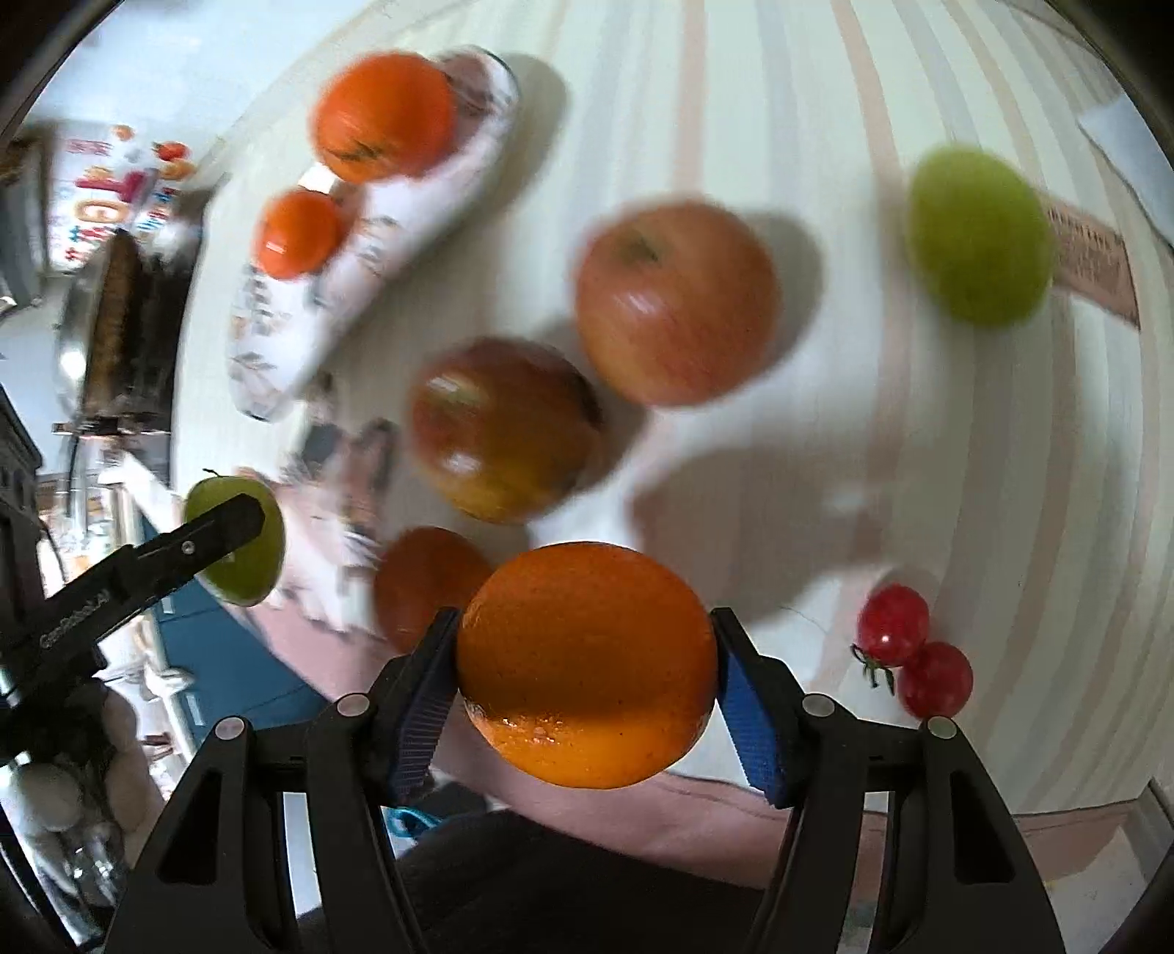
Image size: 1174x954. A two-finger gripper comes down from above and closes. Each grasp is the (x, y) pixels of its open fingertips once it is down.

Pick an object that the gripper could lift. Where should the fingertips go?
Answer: [[573, 316], [808, 311]]

